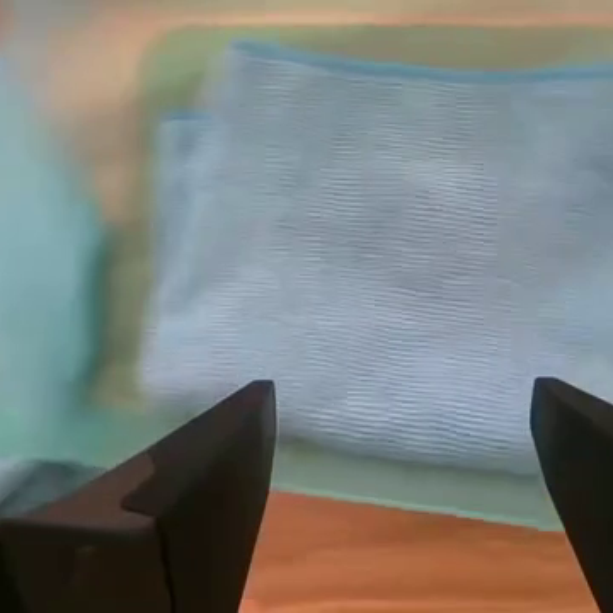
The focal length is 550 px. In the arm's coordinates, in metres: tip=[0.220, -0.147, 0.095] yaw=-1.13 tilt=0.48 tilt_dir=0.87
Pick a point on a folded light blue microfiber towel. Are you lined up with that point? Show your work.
Folded light blue microfiber towel: at (441, 256)
Going straight down, the gripper lands at: (441, 377)
Gap right in the image ≈ 0.001 m
Gap up in the image ≈ 0.047 m
Image right, in the arm's axes = (cos(yaw), sin(yaw)) = (cos(-1.13), sin(-1.13)) = (0.427, -0.904)
Image up, in the arm's axes = (-sin(yaw), cos(yaw)) = (0.904, 0.427)
Move = gap right × image right + gap up × image up = 0.001 × (0.427, -0.904) + 0.047 × (0.904, 0.427) = (0.043, 0.019) m
Goal = tip + move = (0.220, -0.147) + (0.043, 0.019) = (0.263, -0.128) m
Length of the move = √(0.043² + 0.019²) = 0.047 m
Lined up (within 0.02 m)? 0.047 ≥ 0.02, so no
